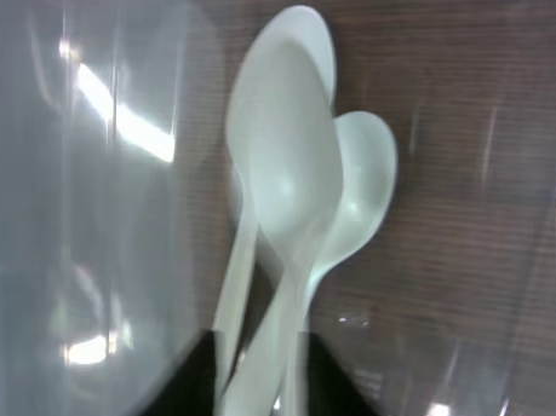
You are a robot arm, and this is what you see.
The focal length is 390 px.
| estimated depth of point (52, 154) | 18.0 cm |
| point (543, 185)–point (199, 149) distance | 12.5 cm |
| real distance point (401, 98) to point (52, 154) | 15.6 cm |
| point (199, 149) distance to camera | 16.2 cm |
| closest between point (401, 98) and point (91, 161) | point (401, 98) |
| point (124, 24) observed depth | 16.2 cm |
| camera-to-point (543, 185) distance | 13.3 cm |
